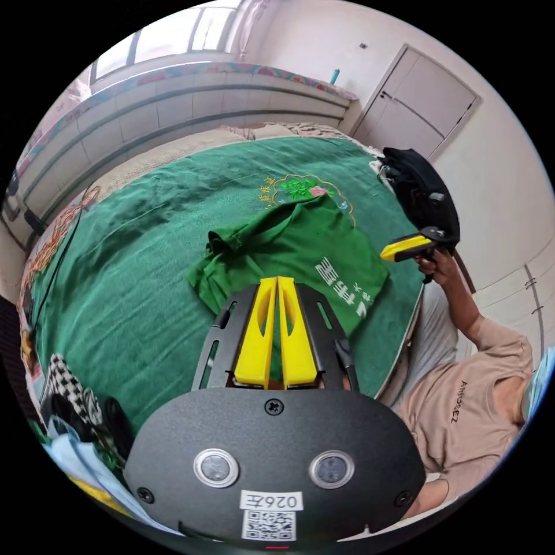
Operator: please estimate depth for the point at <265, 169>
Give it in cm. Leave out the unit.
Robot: 46.8
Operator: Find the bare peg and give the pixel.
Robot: No bare peg in view
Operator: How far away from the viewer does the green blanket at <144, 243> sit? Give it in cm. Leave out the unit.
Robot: 30.2
